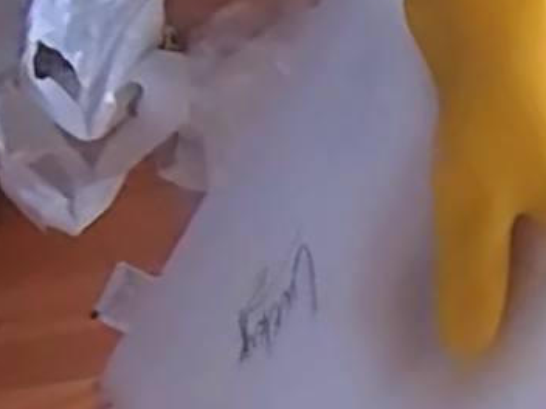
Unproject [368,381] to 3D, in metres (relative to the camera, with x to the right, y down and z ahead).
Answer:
(0.041, 0.077, 0.440)

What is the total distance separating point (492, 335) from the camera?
0.375 m

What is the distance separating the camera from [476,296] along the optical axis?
1.216 feet

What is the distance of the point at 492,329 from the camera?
37.4cm

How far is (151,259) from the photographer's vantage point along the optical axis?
0.800 meters

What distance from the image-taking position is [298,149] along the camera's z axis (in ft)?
1.617

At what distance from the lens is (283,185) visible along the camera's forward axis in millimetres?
508

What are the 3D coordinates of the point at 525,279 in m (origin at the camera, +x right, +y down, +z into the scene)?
(0.091, 0.027, 0.370)

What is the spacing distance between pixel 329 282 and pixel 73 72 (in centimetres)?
32.4

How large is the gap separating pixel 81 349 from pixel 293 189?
341 mm

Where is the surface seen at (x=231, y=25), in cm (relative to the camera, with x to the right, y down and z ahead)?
(-3.0, -12.8, 75.9)

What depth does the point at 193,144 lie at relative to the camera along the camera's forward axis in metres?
0.802

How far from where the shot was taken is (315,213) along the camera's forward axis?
47.6cm

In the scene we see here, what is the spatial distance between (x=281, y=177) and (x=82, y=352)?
328 millimetres

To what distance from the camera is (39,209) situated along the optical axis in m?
0.693
